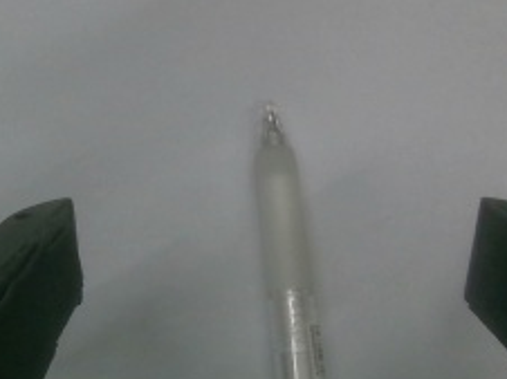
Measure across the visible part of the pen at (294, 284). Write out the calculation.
Real span ≈ 1.2 cm
Opposite edges: (268, 287), (313, 282)
Span in pixels = √((313 - 268)² + (287 - 282)²) = 45 px
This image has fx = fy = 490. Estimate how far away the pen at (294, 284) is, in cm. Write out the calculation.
Depth = focal length · real span / span in pixels = 490 · 1.2 / 45 = 13.1 cm
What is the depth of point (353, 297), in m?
0.129
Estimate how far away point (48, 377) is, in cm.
12.0
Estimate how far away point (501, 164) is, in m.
0.144
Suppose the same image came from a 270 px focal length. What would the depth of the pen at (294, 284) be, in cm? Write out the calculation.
Depth = focal length · real span / span in pixels = 270 · 1.2 / 45 = 7.2 cm
